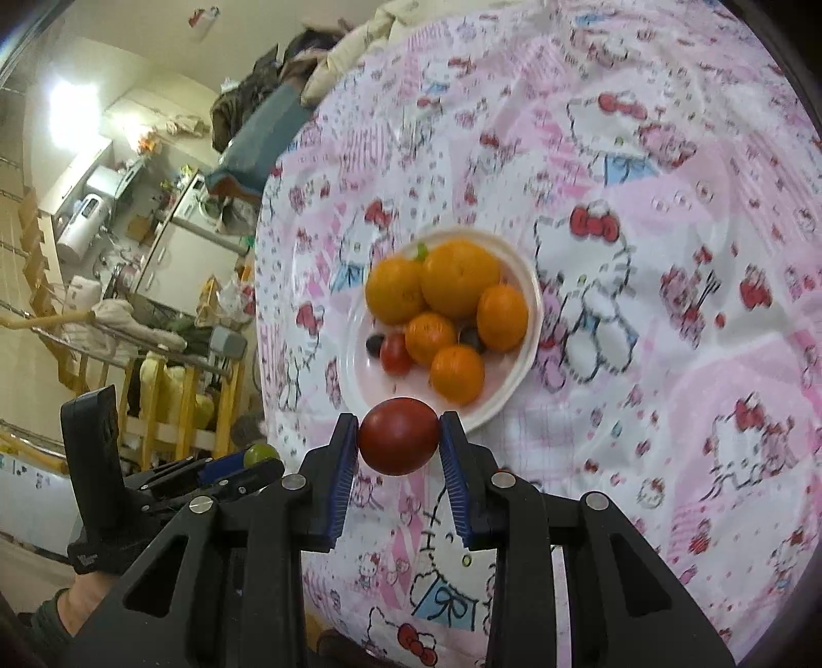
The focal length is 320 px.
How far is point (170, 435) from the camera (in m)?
1.351
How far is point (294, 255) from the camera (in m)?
0.455
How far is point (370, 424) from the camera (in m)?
0.119
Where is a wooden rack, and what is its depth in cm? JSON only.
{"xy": [187, 413], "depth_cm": 136.5}
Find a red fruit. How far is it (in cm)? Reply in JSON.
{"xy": [399, 437], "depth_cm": 11.4}
